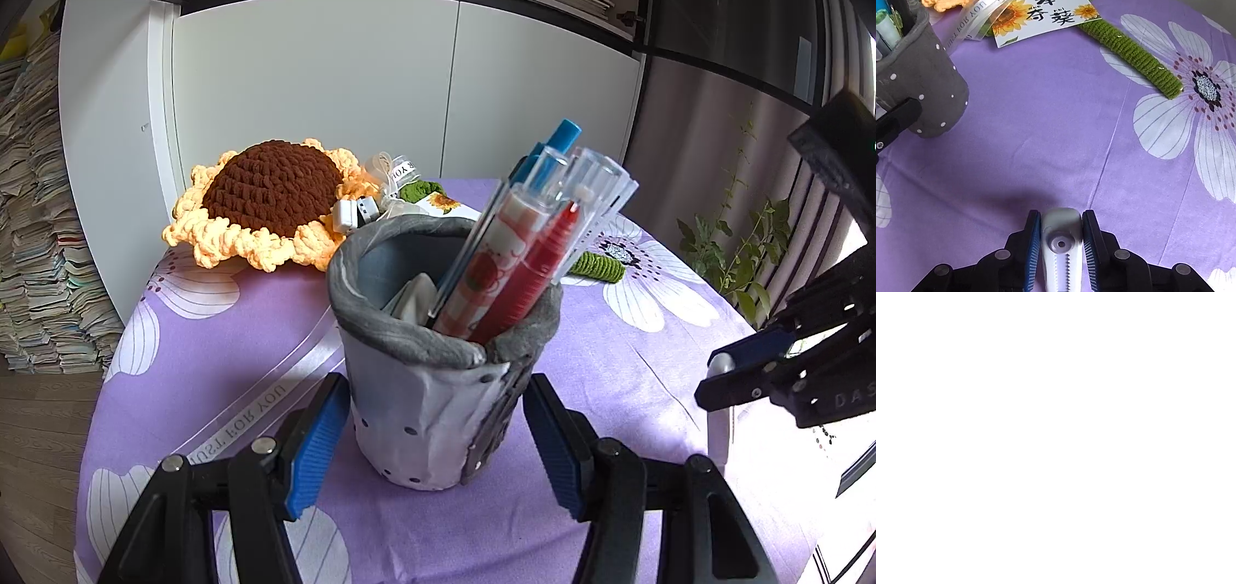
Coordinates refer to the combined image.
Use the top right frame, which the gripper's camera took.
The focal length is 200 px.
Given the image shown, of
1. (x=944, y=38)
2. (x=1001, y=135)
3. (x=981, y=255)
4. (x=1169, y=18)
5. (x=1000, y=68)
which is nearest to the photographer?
(x=981, y=255)

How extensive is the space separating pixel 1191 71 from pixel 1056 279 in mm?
258

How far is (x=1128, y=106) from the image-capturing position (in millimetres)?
179

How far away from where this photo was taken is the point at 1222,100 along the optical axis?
188 mm

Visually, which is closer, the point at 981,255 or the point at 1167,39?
the point at 981,255

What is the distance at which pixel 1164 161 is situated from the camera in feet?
0.53

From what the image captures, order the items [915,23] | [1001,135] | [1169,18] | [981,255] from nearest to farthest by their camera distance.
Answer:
[915,23], [981,255], [1001,135], [1169,18]

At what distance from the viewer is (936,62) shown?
116mm

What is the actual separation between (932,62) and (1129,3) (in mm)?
280

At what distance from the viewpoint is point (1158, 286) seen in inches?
2.26

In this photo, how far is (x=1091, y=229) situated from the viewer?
9.4cm

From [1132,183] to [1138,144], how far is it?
0.114 feet

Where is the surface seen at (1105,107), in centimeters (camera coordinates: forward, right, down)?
(17.8, 4.4, -3.5)

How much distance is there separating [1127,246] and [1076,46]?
0.656 ft

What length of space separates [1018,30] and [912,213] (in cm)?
20.1

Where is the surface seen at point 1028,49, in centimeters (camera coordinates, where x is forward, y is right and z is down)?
(20.0, -3.0, -10.4)

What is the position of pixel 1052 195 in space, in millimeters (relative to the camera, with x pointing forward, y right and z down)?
(152, -3, 37)

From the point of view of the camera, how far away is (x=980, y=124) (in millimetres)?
171

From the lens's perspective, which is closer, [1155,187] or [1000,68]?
[1155,187]

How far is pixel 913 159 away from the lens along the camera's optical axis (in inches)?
6.27

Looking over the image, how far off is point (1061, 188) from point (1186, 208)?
0.11 m

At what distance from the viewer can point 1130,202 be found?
0.15 m

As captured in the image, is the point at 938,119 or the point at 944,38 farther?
the point at 944,38
